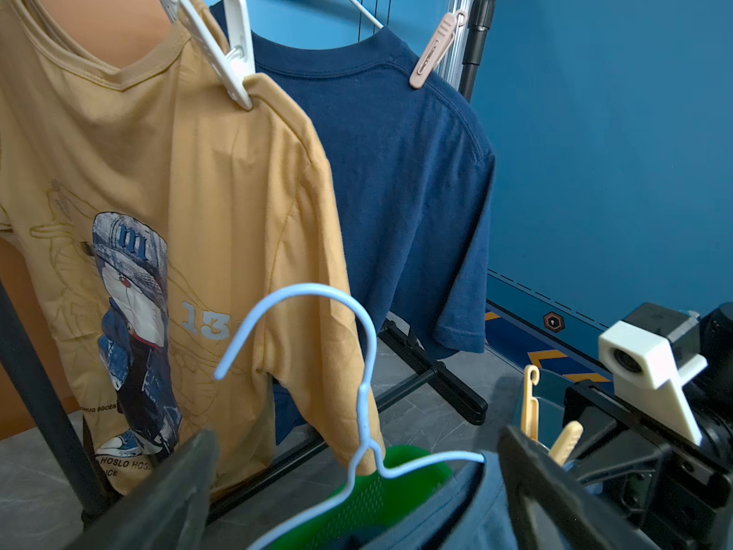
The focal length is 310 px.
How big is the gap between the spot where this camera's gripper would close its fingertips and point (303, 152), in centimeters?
15.0

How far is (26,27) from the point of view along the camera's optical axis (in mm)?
236

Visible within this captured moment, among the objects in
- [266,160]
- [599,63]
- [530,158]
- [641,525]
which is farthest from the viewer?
[530,158]

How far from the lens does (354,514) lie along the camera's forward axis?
0.39 metres

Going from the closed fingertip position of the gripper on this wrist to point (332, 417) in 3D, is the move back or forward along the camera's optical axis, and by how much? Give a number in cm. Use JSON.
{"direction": "forward", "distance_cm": 13.7}

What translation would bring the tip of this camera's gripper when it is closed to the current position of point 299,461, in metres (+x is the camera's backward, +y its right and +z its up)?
(-0.372, -0.100, -0.215)

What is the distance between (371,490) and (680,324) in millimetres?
359

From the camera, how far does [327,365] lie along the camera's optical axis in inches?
8.44

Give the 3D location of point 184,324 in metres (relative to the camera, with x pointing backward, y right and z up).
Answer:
(-0.276, -0.165, -0.041)

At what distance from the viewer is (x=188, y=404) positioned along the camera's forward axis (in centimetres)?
32.0

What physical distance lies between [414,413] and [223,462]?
1.181 ft

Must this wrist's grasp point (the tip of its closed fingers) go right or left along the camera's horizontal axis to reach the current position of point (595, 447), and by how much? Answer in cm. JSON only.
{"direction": "right", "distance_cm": 16.9}

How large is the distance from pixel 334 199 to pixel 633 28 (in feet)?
2.20

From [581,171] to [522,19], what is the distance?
32.0 centimetres

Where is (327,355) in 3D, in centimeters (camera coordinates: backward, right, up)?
(-21.1, -2.7, -5.1)

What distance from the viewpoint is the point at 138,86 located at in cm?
21.3

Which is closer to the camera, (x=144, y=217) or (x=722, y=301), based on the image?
(x=144, y=217)

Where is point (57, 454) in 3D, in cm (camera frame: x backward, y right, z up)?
(-31.6, -32.2, -17.5)

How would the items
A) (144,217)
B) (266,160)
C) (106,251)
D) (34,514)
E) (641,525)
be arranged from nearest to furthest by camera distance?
(266,160) → (641,525) → (144,217) → (106,251) → (34,514)

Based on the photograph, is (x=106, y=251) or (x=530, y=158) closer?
(x=106, y=251)

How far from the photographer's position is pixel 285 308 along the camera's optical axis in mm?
230

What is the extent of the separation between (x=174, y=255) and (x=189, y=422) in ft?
0.61

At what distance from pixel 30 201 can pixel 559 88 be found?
0.85 metres

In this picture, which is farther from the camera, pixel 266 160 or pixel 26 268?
pixel 26 268

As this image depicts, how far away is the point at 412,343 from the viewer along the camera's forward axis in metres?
0.70

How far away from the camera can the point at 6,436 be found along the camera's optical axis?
0.47 metres

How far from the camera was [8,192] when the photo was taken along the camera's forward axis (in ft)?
1.05
